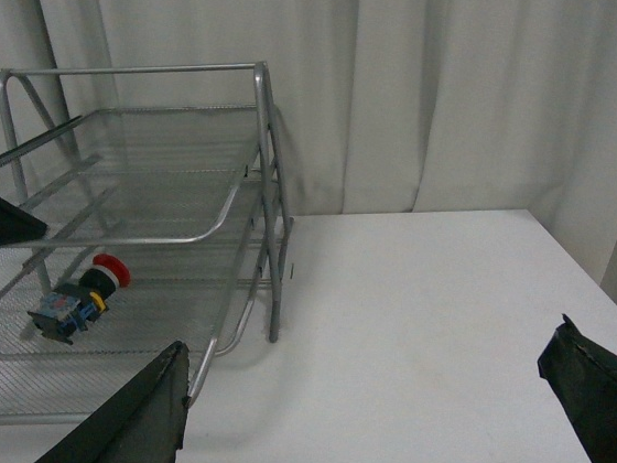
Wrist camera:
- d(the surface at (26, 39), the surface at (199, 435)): 550 millimeters
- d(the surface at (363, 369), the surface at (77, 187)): 390 millimeters
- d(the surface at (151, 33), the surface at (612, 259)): 746 millimeters
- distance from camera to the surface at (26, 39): 581 millimeters
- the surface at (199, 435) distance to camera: 373 millimeters
